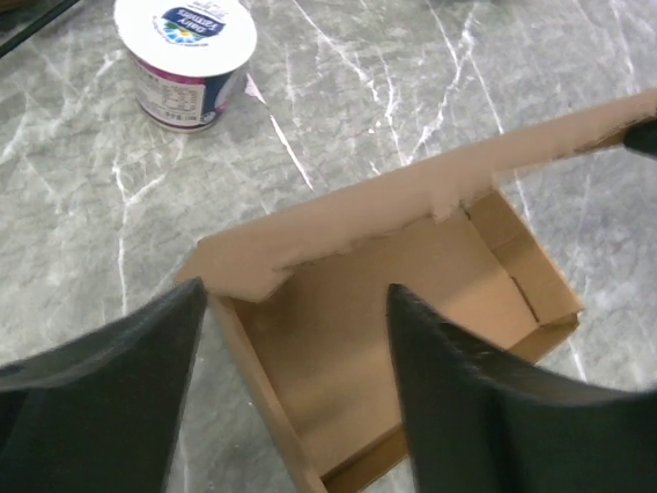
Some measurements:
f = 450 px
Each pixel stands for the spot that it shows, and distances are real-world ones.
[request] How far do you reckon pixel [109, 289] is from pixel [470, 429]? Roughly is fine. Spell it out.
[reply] eight inches
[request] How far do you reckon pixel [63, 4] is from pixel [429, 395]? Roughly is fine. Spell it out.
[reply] twelve inches
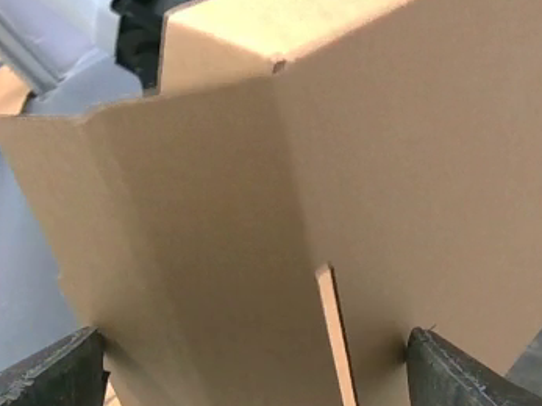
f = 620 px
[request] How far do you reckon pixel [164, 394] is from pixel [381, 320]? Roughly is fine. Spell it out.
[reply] two inches
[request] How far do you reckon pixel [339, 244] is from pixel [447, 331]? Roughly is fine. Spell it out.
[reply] two inches
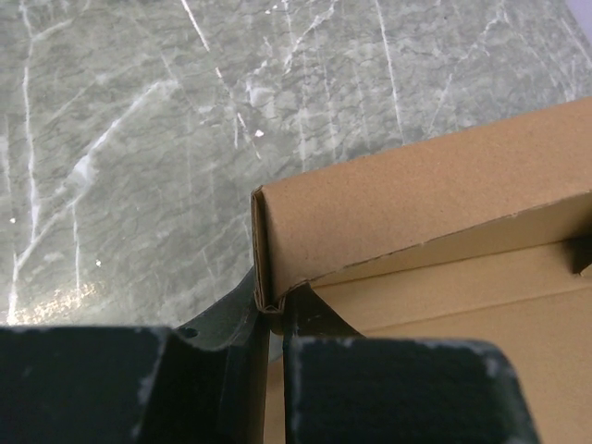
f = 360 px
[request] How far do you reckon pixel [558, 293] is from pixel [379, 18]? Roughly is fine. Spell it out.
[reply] twelve inches
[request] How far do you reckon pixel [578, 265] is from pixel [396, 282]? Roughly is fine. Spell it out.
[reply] five inches
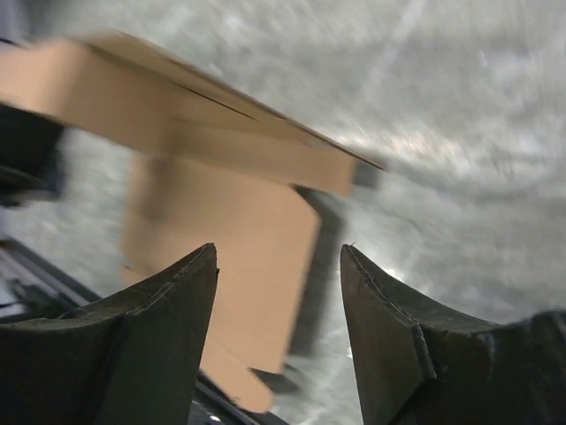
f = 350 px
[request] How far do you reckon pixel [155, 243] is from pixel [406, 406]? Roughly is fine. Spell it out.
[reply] twelve inches
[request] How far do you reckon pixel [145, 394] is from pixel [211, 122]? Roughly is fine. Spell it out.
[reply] nine inches
